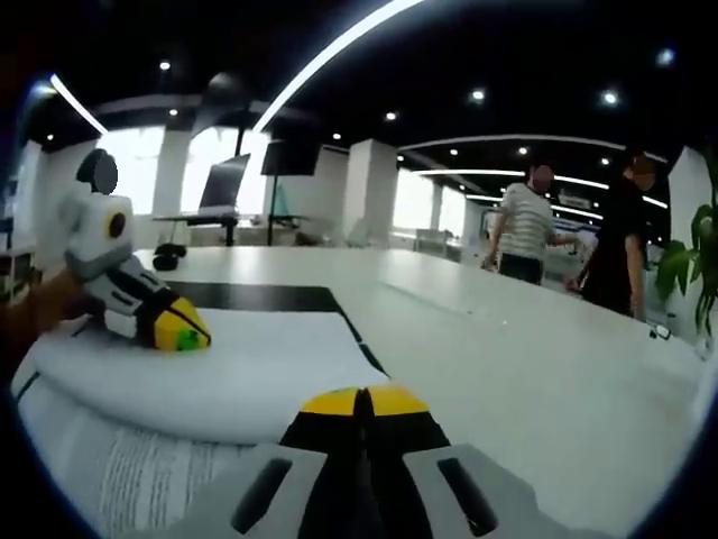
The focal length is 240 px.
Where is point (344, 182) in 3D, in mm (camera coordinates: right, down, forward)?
(-373, -2038, 4768)

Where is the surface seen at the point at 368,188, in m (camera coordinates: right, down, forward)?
(0.112, -1.674, 4.197)

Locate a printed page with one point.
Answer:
(118,476)

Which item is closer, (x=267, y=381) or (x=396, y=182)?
(x=267, y=381)

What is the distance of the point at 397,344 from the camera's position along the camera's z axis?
226mm

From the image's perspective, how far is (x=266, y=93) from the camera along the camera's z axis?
245.7cm

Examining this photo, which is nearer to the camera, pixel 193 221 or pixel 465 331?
pixel 465 331

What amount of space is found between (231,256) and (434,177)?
228.49 inches

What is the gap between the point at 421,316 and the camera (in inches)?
12.19

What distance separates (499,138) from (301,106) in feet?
10.890

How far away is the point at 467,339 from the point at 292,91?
3.269 metres

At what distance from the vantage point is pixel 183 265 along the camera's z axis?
1.371ft

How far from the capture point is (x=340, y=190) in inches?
187.30

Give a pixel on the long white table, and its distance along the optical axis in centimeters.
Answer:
(539, 371), 17.7 centimeters

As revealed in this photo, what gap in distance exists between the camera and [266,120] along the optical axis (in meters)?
3.040

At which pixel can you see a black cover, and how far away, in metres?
(264, 298), 0.307 metres

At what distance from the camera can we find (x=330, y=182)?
15.099 feet

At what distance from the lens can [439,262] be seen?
90.5 cm

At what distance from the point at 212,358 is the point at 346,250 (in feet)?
2.529
